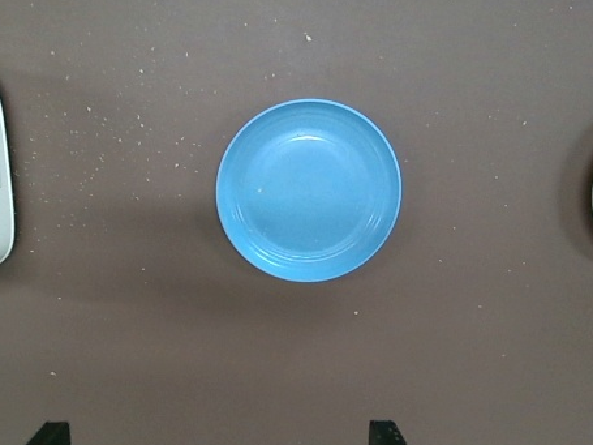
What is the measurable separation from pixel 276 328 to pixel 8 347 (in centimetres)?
33.1

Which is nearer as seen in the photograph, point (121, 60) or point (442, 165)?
point (121, 60)

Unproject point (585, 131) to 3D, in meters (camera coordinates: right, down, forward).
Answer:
(0.312, -0.098, 0.575)

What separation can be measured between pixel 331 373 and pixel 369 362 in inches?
1.90

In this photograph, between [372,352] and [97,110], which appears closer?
[97,110]

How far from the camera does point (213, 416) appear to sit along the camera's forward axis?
62.3 centimetres

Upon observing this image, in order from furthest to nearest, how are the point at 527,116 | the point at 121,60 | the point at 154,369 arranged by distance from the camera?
1. the point at 154,369
2. the point at 527,116
3. the point at 121,60

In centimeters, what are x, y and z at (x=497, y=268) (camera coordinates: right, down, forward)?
(23.2, 5.4, 60.4)

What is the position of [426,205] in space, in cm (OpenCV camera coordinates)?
(14.5, -1.9, 58.2)

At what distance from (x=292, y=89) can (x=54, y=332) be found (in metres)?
0.400

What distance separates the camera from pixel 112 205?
1.825 ft

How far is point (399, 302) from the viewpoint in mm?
606

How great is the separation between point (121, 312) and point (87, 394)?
12.3 centimetres

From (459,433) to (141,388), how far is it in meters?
0.408

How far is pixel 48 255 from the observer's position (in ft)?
1.848

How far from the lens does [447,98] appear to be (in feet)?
1.828

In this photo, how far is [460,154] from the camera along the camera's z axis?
1.877 feet

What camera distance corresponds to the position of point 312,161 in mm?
555

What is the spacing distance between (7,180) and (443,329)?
0.527 m

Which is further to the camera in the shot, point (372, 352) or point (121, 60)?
point (372, 352)

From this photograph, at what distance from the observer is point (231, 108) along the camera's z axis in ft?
1.783

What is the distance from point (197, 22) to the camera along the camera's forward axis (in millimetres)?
522

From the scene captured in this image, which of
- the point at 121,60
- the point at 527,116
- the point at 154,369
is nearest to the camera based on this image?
the point at 121,60
